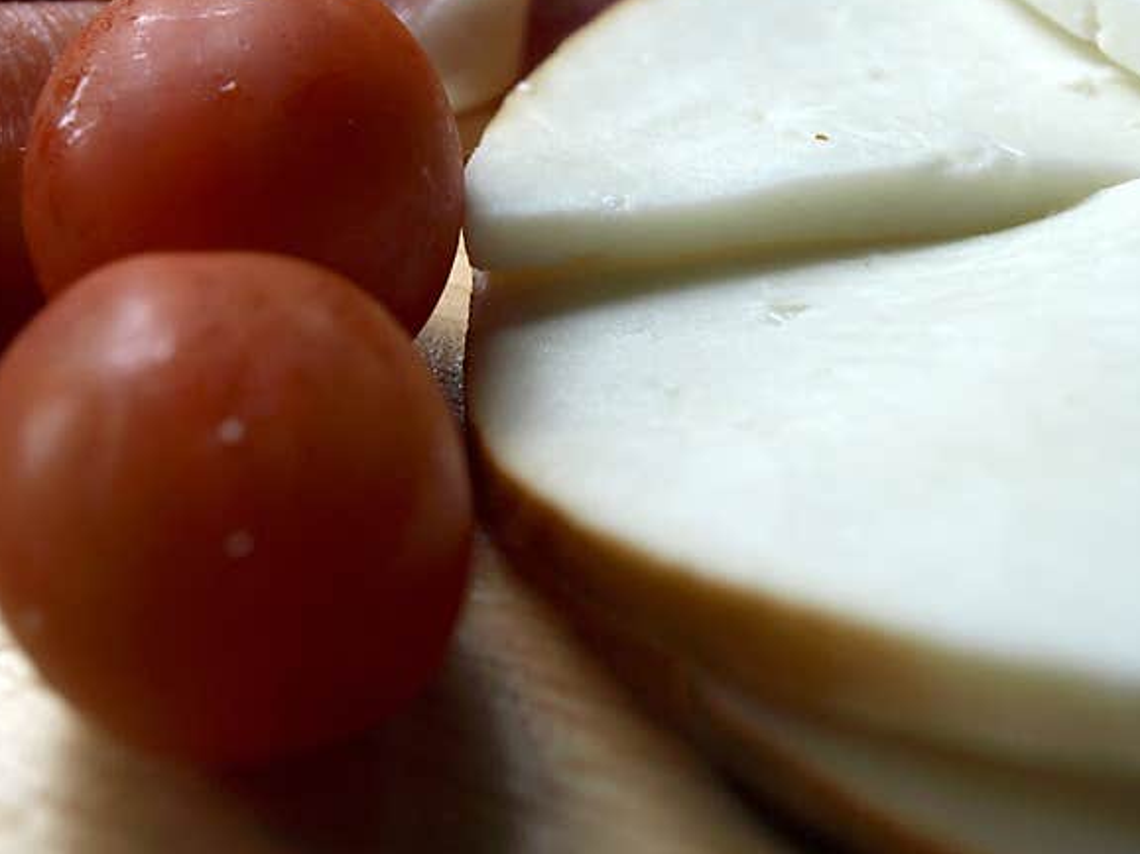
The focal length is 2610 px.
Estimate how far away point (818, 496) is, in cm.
14.7
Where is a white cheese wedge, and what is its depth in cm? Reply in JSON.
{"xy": [934, 459], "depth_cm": 14.8}
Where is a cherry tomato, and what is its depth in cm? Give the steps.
Position in the image: (221, 502)
Endpoints: (79, 282), (363, 727)
Apparent size = √((363 − 79)² + (727 − 282)²) = 528 px
Physical size ≈ 2.8 cm
Depth = focal length × physical size / apparent size = 2610 × 2.8 / 528 = 13.8 cm
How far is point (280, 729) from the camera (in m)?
0.141
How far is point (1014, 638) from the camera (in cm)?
13.7
